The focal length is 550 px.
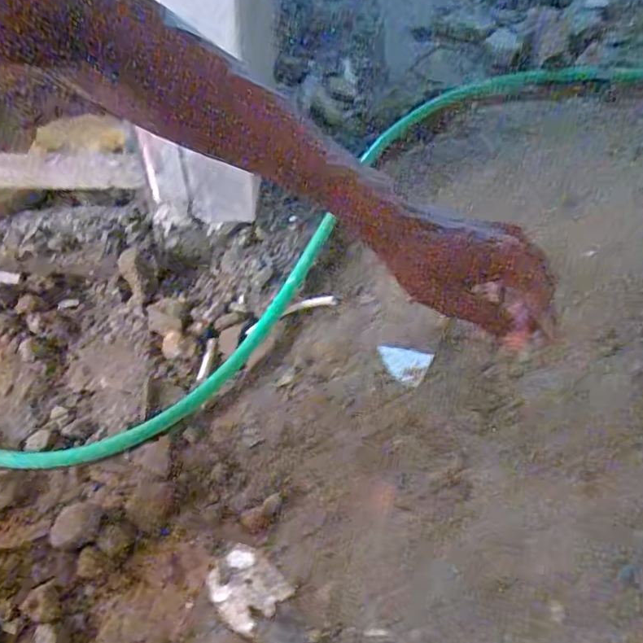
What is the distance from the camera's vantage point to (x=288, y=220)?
80.8 centimetres

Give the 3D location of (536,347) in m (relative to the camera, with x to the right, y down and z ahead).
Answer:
(0.272, 0.034, 0.714)

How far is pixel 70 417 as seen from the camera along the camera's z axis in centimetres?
70.8

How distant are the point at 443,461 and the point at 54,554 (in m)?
0.451

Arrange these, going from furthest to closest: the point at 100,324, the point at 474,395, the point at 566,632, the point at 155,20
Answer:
1. the point at 100,324
2. the point at 474,395
3. the point at 155,20
4. the point at 566,632

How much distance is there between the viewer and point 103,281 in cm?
82.2

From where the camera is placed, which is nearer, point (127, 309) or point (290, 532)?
point (290, 532)

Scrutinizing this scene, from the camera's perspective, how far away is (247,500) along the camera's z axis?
2.059 feet

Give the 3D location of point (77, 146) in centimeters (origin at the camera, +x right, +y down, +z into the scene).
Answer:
(-32.2, -23.1, 73.4)

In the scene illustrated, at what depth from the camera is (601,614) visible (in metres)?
0.532

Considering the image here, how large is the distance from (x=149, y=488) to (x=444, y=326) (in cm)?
41.8

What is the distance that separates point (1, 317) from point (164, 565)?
18.01 inches

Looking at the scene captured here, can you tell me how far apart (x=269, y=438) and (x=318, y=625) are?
0.713 feet

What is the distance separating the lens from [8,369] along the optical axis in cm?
76.3

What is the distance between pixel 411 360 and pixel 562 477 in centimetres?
21.9

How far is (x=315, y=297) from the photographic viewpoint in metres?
0.770

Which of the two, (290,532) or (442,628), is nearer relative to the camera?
(442,628)

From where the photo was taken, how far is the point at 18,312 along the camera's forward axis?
0.804 meters

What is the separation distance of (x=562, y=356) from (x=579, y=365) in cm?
2.2

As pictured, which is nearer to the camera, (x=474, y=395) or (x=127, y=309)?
(x=474, y=395)

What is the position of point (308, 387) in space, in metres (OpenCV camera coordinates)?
(-0.016, 0.086, 0.709)

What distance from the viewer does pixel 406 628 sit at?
0.537m

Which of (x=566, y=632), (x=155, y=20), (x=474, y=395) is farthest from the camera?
(x=474, y=395)
